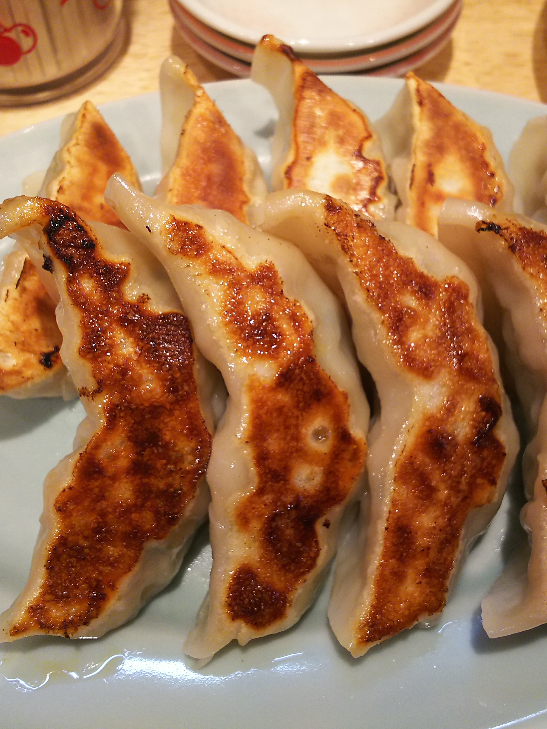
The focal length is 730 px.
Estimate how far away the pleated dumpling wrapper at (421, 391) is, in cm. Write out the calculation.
Opposite edges: (309, 189), (389, 638)
Real span ≈ 9.9 cm
Apparent span = sqrt((389 - 309)^2 + (638 - 189)^2) = 456 px
Depth = focal length * real span / apparent span = 730 * 9.9 / 456 = 15.8 cm
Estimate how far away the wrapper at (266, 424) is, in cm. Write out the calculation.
Opposite edges: (119, 178), (202, 661)
Real span ≈ 10.7 cm
Apparent span = sqrt((202 - 119)^2 + (661 - 178)^2) = 490 px
Depth = focal length * real span / apparent span = 730 * 10.7 / 490 = 15.9 cm
